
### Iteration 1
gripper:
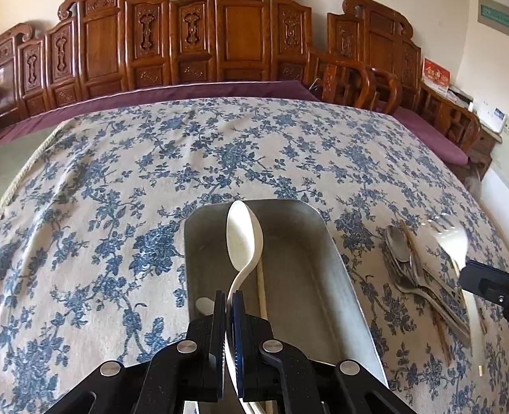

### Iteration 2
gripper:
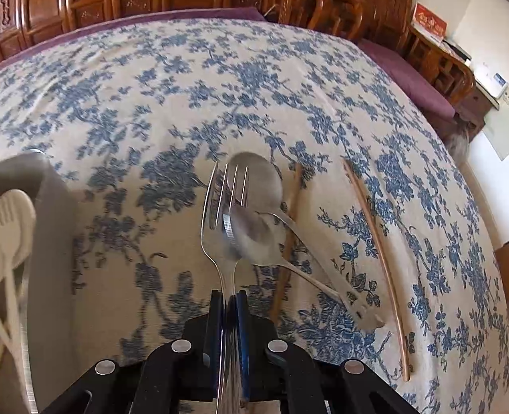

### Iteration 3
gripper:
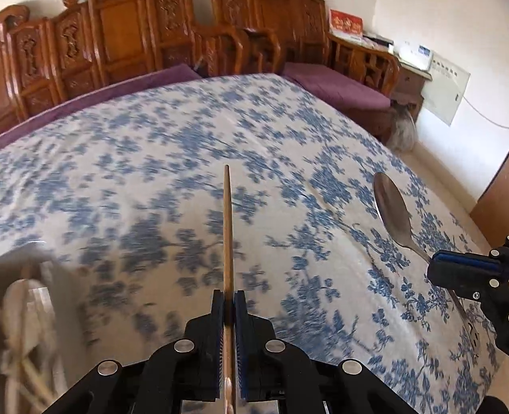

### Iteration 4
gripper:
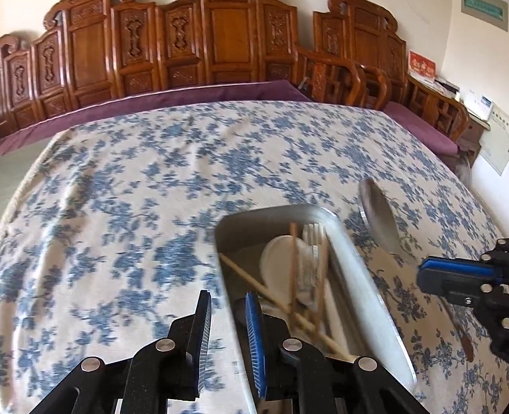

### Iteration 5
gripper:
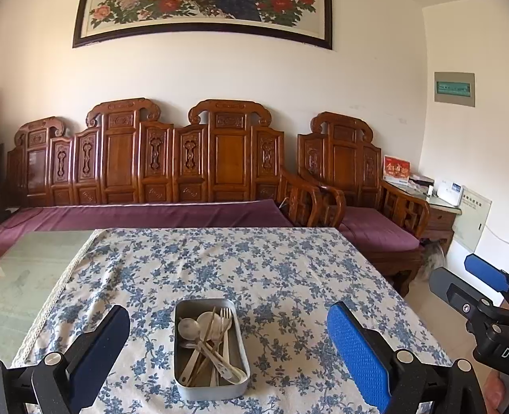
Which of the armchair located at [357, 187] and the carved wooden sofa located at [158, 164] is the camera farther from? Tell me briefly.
The armchair.
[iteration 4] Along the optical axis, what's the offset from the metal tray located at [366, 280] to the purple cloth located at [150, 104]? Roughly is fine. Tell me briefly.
27 inches behind.
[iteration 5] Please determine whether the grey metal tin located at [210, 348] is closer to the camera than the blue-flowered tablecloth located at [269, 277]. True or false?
true
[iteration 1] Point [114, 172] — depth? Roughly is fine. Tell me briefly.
It's roughly 13 inches from the lens.
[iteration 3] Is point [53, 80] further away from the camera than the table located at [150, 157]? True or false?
true
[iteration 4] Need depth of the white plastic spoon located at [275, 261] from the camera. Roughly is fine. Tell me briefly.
Close to 9 inches.
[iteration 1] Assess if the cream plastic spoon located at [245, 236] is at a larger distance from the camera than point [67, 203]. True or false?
false
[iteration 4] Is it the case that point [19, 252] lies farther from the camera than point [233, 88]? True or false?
false
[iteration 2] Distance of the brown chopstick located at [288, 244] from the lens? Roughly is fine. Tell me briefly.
7 inches from the camera.
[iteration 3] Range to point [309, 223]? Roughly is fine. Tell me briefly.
Estimated at 10 inches.
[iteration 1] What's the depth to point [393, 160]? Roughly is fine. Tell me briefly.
About 18 inches.
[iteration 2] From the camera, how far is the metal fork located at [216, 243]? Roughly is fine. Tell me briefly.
6 inches.
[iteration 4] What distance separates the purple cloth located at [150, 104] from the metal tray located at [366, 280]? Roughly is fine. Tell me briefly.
It comes to 39 inches.
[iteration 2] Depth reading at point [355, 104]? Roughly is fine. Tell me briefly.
Roughly 12 inches.
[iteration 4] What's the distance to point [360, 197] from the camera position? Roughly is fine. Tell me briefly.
Maybe 5 inches.
